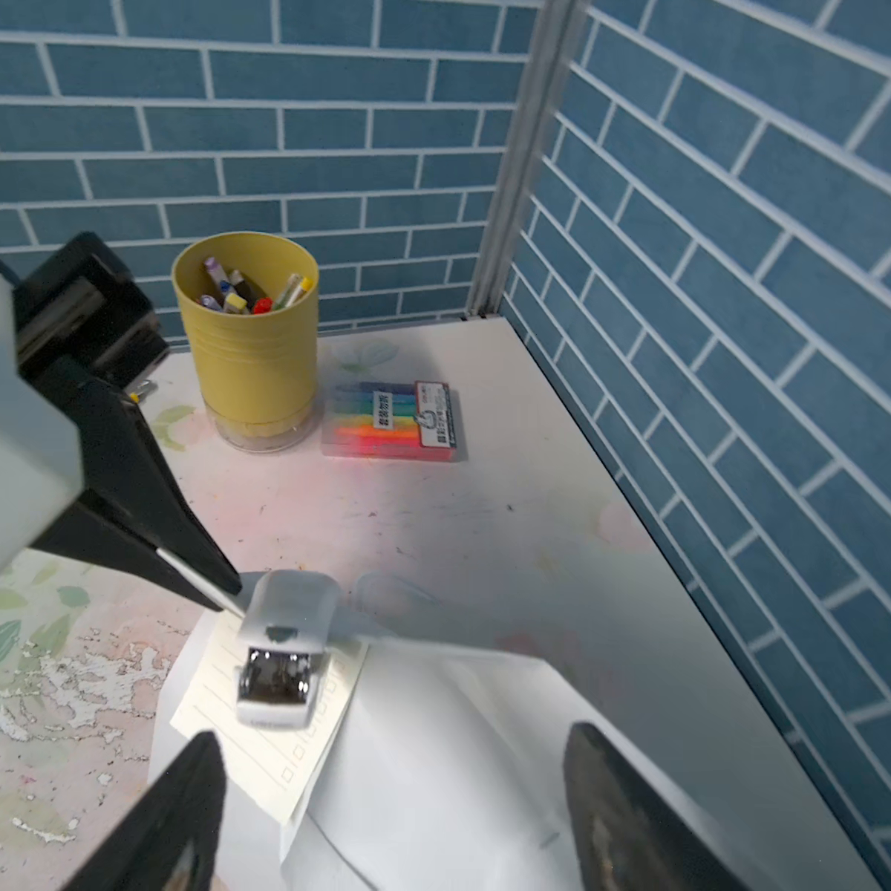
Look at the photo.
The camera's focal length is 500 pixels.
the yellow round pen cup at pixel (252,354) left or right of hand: left
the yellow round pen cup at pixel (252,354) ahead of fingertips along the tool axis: 0.34 m
